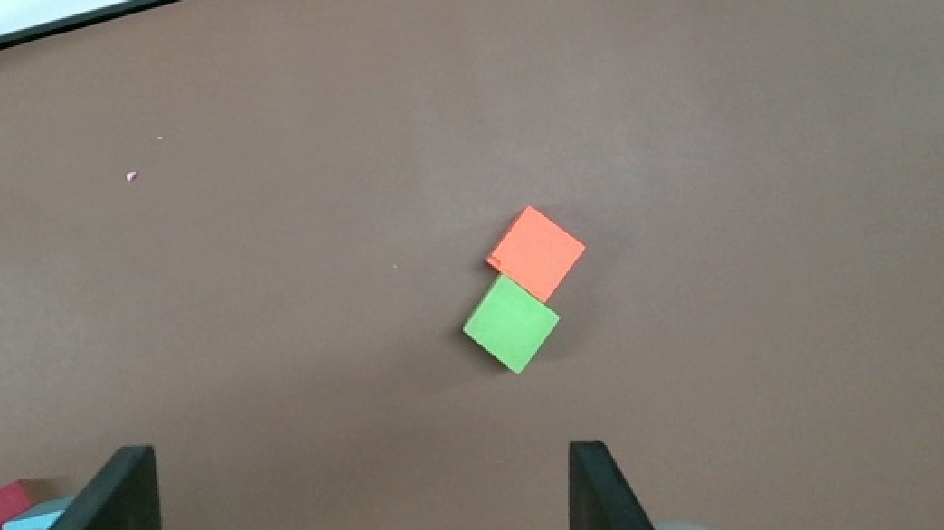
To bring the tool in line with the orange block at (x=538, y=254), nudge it right.
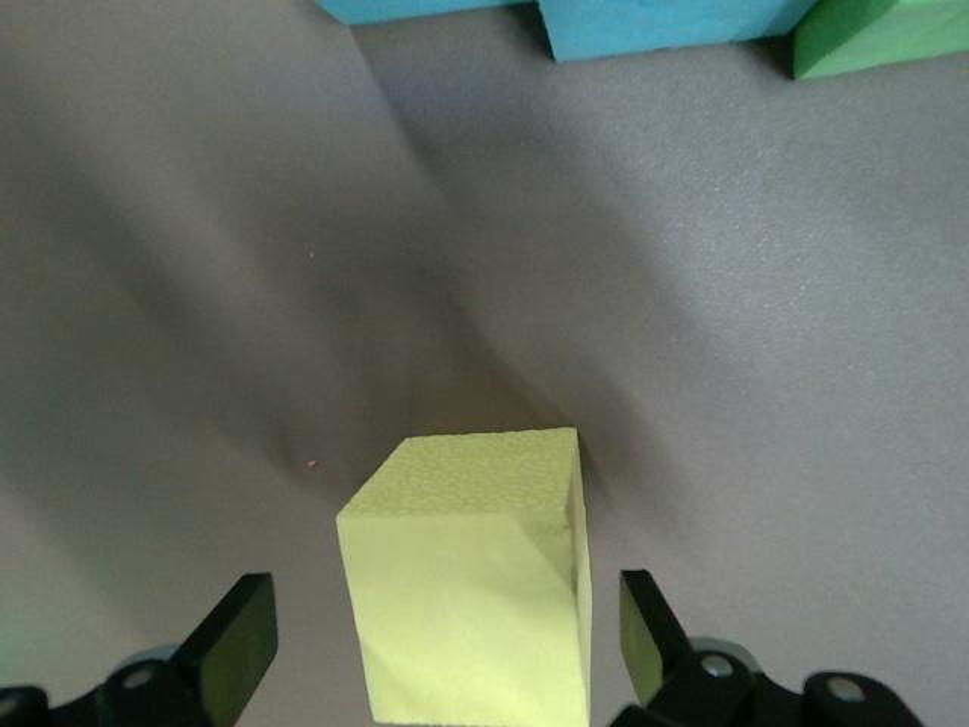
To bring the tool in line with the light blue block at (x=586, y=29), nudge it right.
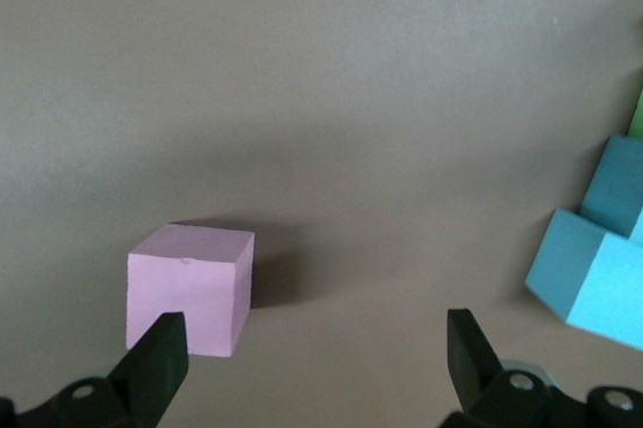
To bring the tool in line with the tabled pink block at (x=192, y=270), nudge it left.
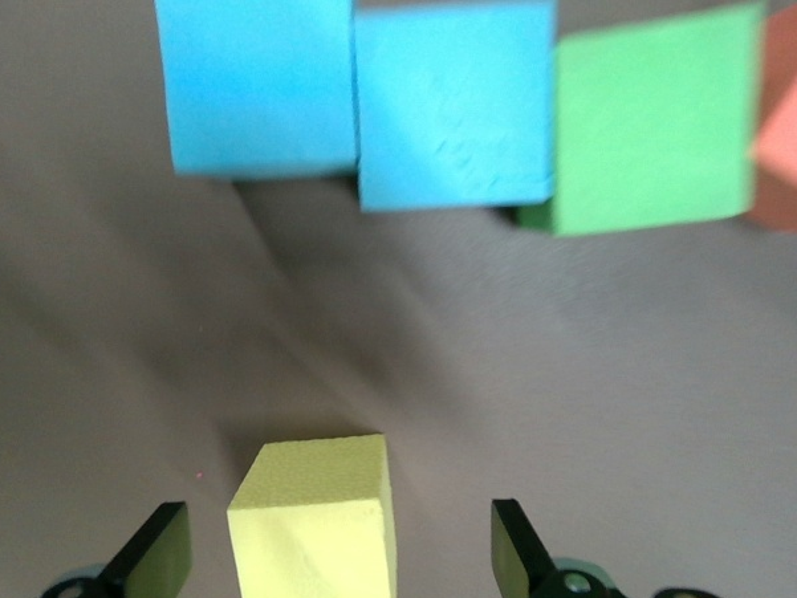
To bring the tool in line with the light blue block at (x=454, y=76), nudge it right.
